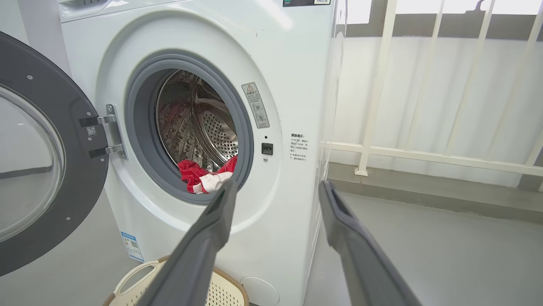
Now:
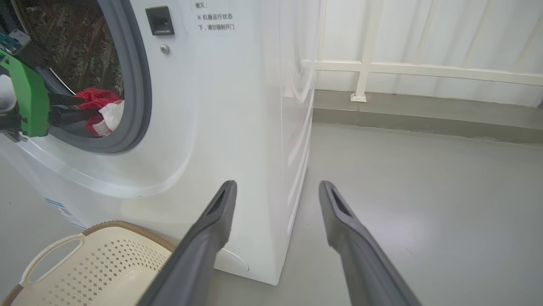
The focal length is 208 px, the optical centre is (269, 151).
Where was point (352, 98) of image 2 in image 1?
[356, 172]
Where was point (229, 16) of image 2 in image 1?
[304, 156]
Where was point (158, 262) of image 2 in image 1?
[208, 291]
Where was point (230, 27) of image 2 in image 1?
[303, 160]
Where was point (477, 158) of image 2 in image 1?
[462, 231]
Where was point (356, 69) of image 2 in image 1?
[358, 150]
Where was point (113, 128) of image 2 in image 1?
[208, 190]
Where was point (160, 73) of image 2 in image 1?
[258, 168]
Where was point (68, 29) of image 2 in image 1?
[168, 115]
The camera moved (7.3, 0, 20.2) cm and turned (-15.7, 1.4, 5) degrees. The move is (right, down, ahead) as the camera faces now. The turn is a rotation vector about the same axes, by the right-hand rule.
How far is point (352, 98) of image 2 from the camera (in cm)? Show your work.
In image 1: (356, 172)
Lens distortion: small
Without the rotation = (356, 172) rotated by (15.7, -1.4, -5) degrees = (350, 107)
Shift in y = 107 - 98 = 9 px, too small to triangulate
Estimated depth ≈ 95.4 cm
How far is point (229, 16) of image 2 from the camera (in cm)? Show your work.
In image 1: (304, 156)
Lens distortion: small
Without the rotation = (304, 156) rotated by (15.7, -1.4, -5) degrees = (298, 95)
Shift in y = 95 - 16 = 79 px
Pixels from centre = 95 - 151 = -56 px
Depth = (focal length × move down - pixels from centre × move ahead) / shift = (208 × 0 - (-56) × 20.2) / 79 = (0 - (-1131.2)) / 79 = 1131.2 / 79 = 14.3 cm
